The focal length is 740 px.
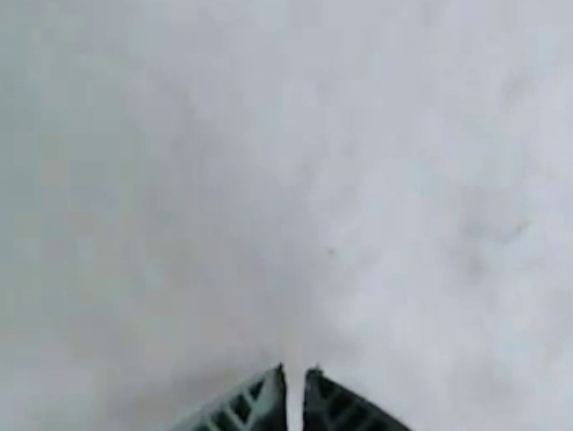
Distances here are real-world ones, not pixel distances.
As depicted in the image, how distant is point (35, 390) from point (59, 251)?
0.025m

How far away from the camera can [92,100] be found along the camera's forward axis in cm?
12.9

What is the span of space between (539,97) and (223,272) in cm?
6.2

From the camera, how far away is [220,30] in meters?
0.127

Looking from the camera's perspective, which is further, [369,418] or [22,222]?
[22,222]

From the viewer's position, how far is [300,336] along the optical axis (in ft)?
0.423

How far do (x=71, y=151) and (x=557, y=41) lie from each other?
0.275 ft

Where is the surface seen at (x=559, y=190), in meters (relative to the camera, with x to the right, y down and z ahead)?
(0.047, -0.004, 0.125)

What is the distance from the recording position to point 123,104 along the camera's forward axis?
12.8 centimetres

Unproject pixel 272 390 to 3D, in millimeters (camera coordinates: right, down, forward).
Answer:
(-2, 28, 118)

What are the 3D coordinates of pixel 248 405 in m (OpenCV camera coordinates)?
(-0.006, 0.029, 0.114)

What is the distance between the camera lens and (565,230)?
0.125m

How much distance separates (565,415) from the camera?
127 millimetres

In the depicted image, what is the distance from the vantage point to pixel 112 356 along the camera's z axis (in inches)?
5.16

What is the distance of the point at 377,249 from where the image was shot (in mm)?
127

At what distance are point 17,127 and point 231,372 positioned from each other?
0.056 metres

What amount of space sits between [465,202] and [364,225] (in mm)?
18

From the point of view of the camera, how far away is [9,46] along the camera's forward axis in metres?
0.129

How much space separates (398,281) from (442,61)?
38 millimetres
